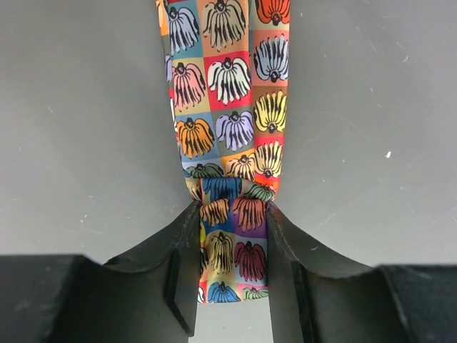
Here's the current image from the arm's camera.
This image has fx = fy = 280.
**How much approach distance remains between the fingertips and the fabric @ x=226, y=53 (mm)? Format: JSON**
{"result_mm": 32}

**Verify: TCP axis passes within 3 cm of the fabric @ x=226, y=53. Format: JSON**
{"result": false}

